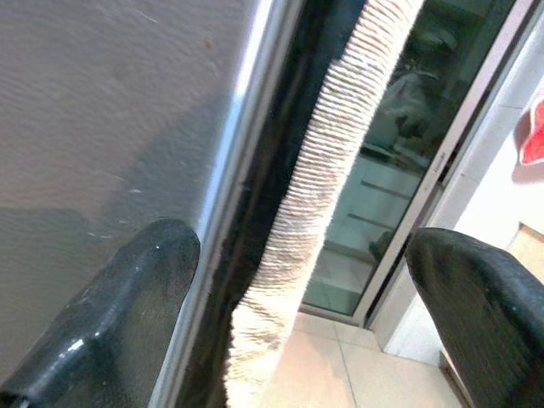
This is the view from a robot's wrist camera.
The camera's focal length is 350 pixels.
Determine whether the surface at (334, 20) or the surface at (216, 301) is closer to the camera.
surface at (334, 20)
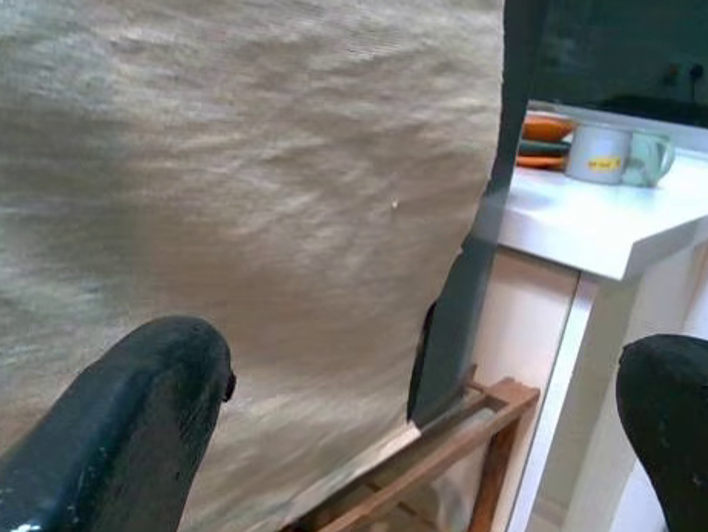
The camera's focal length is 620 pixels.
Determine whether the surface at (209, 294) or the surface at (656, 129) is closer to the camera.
surface at (209, 294)
